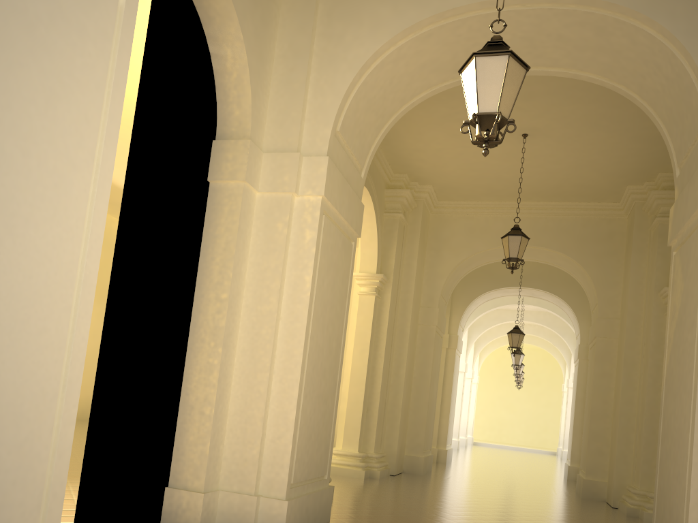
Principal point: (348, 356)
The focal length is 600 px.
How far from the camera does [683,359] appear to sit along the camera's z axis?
5.62 metres

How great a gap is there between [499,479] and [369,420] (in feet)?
14.7

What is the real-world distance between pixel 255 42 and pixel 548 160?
7384mm

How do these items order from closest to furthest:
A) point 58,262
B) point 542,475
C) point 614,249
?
point 58,262 < point 614,249 < point 542,475

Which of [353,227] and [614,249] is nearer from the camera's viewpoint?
[353,227]

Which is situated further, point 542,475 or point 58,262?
point 542,475

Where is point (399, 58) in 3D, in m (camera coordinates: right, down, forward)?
(0.55, -3.29, 6.59)

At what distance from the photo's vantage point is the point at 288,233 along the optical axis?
6.26 m

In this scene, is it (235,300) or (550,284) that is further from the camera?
(550,284)

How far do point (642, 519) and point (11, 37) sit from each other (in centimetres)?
1131

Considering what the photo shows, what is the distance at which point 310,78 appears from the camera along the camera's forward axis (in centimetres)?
644

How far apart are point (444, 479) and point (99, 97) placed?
11.9 metres

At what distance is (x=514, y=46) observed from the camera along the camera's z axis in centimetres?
668

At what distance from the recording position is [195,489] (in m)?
5.84

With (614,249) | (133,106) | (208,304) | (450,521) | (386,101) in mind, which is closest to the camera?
(208,304)

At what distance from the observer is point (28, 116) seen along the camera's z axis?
266 centimetres

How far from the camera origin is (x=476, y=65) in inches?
163

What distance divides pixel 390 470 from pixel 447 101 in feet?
25.0

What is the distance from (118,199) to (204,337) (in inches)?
531

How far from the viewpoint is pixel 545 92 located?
30.4ft

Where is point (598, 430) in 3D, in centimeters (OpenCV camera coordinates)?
(548, 161, 1310)

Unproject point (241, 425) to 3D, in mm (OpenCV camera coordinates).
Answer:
(-1099, 710, 6111)

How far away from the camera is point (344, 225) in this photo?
23.1 feet
